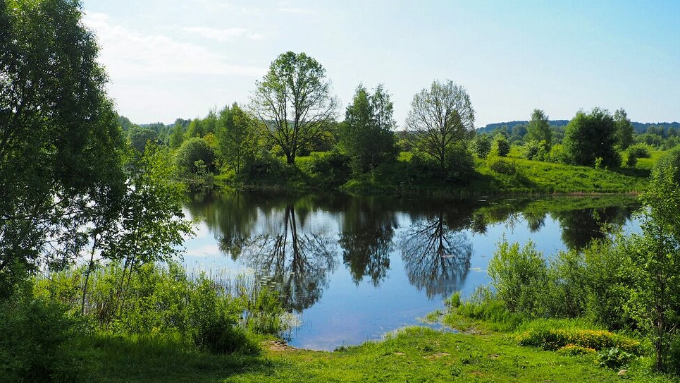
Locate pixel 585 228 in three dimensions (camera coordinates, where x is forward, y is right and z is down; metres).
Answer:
(40.32, 20.94, 3.11)

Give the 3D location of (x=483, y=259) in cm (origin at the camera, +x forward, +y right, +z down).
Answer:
(3119, 947, 450)

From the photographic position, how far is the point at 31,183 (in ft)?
47.4

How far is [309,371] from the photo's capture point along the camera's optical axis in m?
13.2

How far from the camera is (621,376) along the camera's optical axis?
42.5ft

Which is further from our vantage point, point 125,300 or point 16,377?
point 125,300

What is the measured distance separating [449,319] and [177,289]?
448 inches

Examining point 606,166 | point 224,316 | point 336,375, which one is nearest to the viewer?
point 336,375

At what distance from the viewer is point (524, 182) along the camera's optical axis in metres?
68.1

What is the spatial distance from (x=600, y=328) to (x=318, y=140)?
63.7 m

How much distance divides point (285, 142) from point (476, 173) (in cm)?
2936

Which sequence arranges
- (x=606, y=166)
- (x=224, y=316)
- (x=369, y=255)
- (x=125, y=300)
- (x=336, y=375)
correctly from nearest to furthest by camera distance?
(x=336, y=375)
(x=224, y=316)
(x=125, y=300)
(x=369, y=255)
(x=606, y=166)

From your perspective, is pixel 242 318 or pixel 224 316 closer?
pixel 224 316

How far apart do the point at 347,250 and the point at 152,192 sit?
1816cm

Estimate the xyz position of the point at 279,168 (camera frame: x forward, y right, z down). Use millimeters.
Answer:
(73711, -9427, -3627)

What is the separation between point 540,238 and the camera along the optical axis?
3663 centimetres

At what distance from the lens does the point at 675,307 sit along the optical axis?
16.1 meters

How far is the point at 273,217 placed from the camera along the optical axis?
4665cm

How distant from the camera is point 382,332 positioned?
63.7ft

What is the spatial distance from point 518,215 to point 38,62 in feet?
145

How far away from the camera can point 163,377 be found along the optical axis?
11.9m

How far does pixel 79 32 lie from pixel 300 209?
37.7 m
